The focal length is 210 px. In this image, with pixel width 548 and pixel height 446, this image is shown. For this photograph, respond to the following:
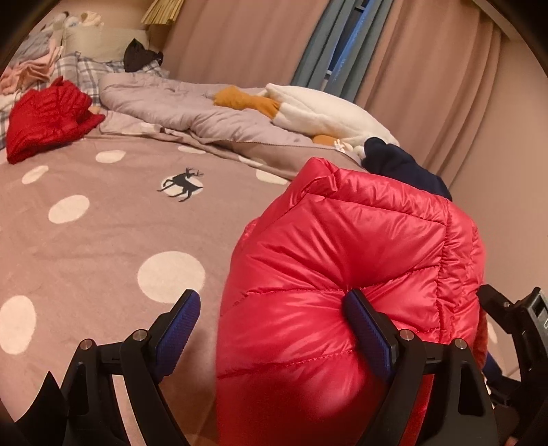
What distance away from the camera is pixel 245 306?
4.19 inches

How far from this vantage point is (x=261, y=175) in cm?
43.4

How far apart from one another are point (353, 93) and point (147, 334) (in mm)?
1359

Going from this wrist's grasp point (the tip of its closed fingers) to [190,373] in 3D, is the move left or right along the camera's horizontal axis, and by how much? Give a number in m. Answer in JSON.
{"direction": "left", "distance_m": 0.066}

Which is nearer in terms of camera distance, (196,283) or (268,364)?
(268,364)

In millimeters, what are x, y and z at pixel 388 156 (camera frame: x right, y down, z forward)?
(306, -211, 477)

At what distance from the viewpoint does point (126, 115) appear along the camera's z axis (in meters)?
0.483

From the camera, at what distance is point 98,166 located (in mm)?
276

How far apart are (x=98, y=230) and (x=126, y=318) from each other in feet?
0.411

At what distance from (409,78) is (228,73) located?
1150 millimetres

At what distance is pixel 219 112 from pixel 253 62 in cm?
93.8

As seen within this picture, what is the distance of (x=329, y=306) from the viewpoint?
0.336 ft

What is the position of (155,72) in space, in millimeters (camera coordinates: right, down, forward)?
(-698, -962, 824)

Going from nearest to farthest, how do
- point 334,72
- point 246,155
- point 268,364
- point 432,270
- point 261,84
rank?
point 268,364 < point 432,270 < point 246,155 < point 334,72 < point 261,84

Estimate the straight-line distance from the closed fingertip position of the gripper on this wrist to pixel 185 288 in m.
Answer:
0.108

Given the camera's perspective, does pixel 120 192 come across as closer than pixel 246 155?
Yes

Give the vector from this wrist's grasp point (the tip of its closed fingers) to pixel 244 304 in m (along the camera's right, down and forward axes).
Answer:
(-0.015, 0.002, -0.023)

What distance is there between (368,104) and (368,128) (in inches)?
24.64

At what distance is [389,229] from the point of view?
4.46 inches

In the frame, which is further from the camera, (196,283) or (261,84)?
(261,84)

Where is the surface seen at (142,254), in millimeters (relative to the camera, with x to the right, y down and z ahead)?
(-144, 21, 199)

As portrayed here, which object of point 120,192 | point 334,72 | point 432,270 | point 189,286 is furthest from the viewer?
point 334,72

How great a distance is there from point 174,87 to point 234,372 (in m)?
1.126

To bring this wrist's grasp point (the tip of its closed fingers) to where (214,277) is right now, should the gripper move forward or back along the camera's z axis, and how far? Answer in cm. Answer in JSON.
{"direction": "forward", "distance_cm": 8.6}

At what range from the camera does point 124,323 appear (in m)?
0.139

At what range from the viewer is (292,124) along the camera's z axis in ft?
1.953

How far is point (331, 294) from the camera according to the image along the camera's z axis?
0.109m
